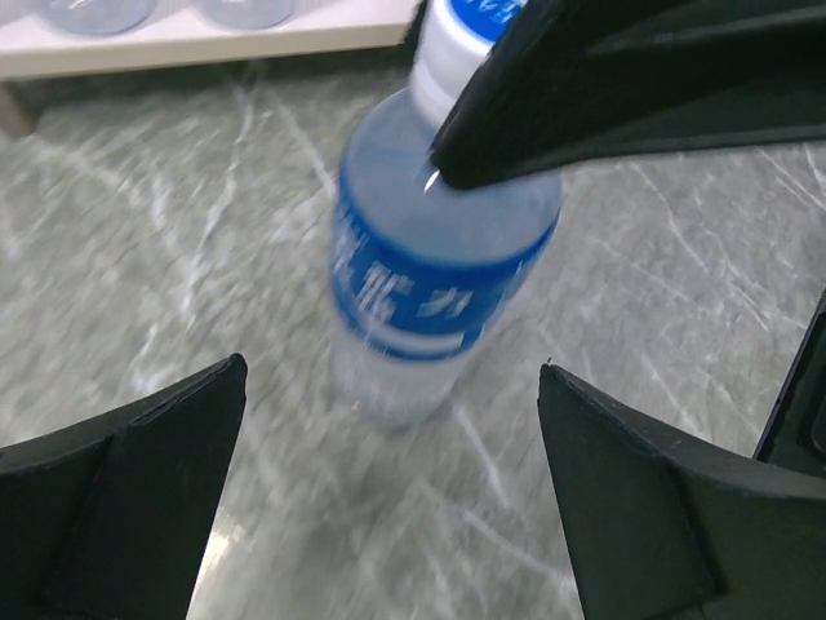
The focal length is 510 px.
If you pan a magnifier upward starting at the photo's bottom edge, which of the bottle at pixel (431, 258) or the white cap at pixel (460, 31) does it pass over first?
The bottle
If the picture loses rows of pixels from its top, does the bottle at pixel (431, 258) outlast the white cap at pixel (460, 31)?
Yes
